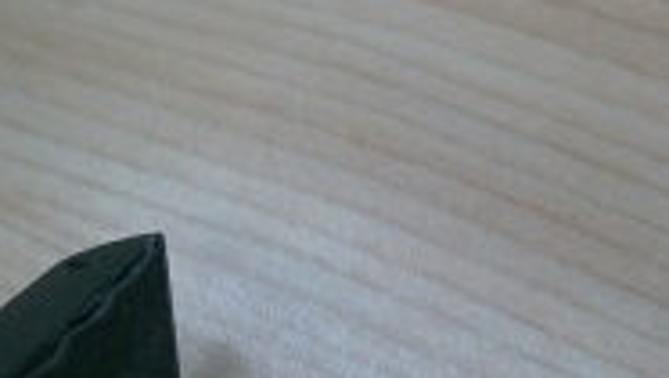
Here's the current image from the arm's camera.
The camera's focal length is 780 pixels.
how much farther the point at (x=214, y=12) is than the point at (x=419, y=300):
1.3 inches.
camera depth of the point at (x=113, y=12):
5.6 inches.
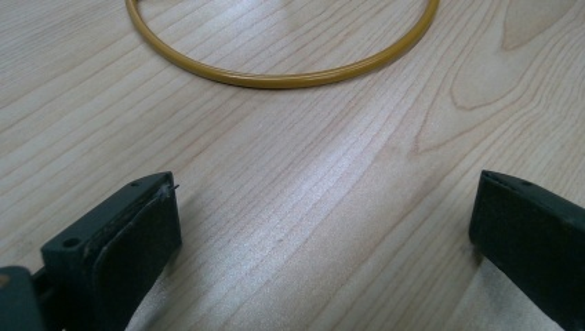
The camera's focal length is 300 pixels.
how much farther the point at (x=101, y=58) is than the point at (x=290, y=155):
0.9 inches.
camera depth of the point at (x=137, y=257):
2.6 inches.
